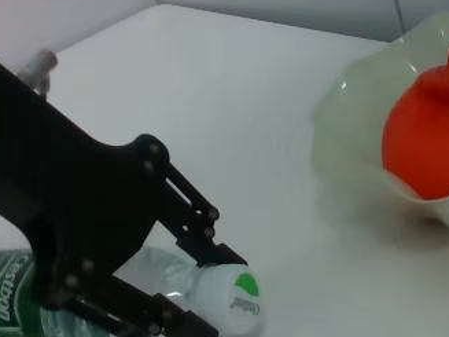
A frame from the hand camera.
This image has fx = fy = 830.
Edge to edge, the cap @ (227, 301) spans 33 millimetres.
